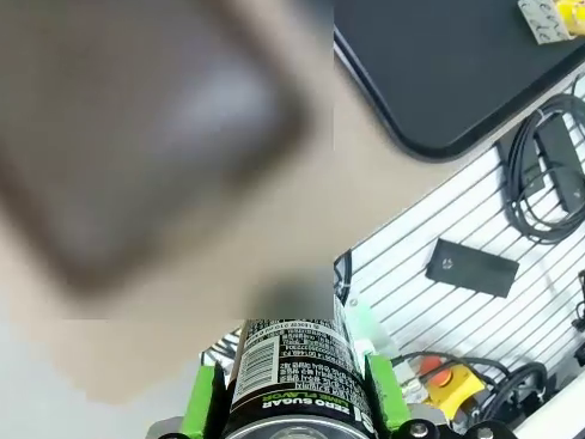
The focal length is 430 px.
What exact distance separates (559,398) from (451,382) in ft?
0.917

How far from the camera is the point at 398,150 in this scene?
0.409m

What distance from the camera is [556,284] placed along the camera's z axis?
0.666 metres

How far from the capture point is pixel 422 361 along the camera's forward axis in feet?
2.115

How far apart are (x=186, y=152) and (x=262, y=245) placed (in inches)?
4.54

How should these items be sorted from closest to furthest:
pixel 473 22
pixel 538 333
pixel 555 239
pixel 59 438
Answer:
pixel 473 22 → pixel 59 438 → pixel 555 239 → pixel 538 333

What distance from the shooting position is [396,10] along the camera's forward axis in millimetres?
376

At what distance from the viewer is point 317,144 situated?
399 mm

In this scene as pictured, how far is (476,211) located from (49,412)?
25.34 inches

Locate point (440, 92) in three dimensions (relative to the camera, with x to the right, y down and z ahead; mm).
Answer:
(146, -126, 400)

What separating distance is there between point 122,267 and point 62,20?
246 mm

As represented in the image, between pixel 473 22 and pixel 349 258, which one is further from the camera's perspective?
pixel 349 258

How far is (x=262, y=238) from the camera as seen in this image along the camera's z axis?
0.416 metres

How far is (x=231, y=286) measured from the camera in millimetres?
424

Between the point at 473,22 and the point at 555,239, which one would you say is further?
the point at 555,239

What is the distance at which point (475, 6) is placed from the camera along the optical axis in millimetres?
383

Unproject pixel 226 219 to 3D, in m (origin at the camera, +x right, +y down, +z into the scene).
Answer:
(-0.061, 0.000, 0.403)
